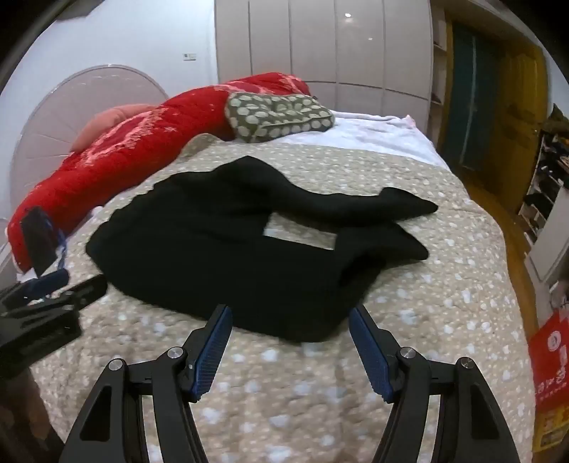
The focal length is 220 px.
From the lens, point column 461, row 273 is about 21 cm away.
The distance from point column 288, row 112 to point column 196, row 147 is 35 cm.
Point column 347, row 89 is at a depth of 150 cm.
From the viewpoint of this photo, point column 315, row 372 is 16 cm away.
Relative to the camera, point column 196, row 147 sits at a depth of 57 cm.
Measured from the camera, point column 427, row 281 is 21 cm away.
